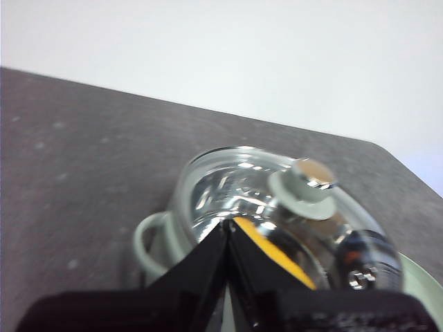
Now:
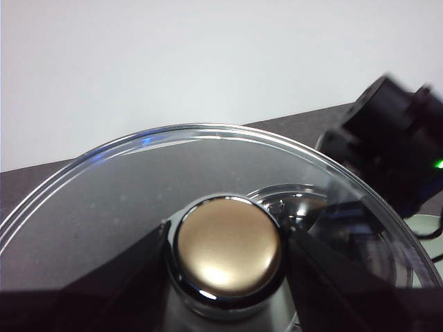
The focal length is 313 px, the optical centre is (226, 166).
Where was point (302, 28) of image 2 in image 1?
[310, 33]
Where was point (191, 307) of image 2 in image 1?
moved
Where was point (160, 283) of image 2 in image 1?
on the gripper
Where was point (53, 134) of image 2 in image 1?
out of view
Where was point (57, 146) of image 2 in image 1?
out of view
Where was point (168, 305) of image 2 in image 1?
moved
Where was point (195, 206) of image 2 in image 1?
moved
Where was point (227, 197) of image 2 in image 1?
moved
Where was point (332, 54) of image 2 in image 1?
[325, 74]
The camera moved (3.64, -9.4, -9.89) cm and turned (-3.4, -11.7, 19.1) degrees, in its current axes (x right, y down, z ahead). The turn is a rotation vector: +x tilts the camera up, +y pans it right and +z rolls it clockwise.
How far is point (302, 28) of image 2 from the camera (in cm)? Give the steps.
Same point in image 1: (310, 33)
Lens distortion: small
Corrected for the turn = (310, 33) rotated by (3.4, 11.7, -19.1) degrees = (328, -32)
Shift in y = -32 − 28 = -60 px
Pixels from centre = -32 − 166 = -198 px
Depth = (focal length × move down − pixels from centre × move ahead) / shift = (313 × (-9.4) − (-198) × (-9.89)) / (-60) = (-2942.2 − 1958.22) / (-60) = -4900.42 / (-60) = 81.7 cm
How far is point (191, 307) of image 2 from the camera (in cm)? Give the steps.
Same point in image 1: it moved, so can't triangulate
Depth ≈ 10.4 cm
